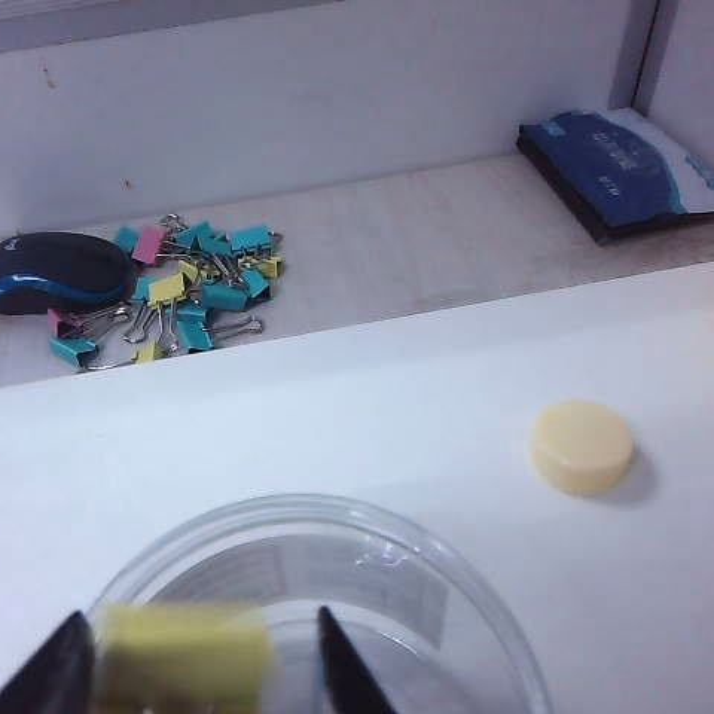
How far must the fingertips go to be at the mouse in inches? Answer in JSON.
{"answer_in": 13.7}

